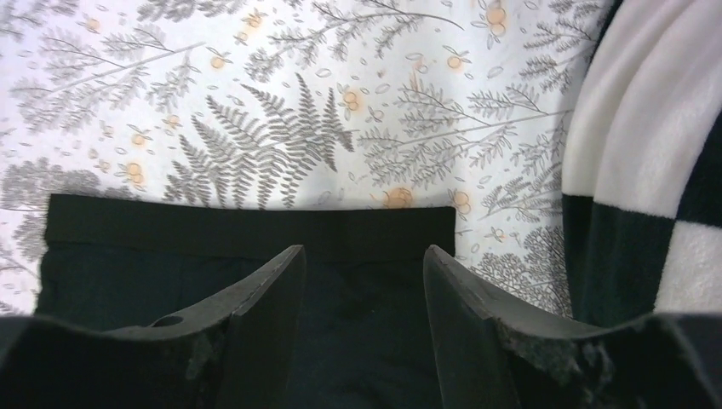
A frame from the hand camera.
Q1. As seen in the frame, should the underwear at (139,257) be carried up or down to reach the cloth at (643,164)?
A1. Up.

Q2. In screen terms, is the underwear at (139,257) up or down from the flowery table cover at (249,104)?
A2. Down.

Q3. Quick one: is the underwear at (139,257) closer to the lens than the cloth at (643,164), or farther?
A3. Farther.

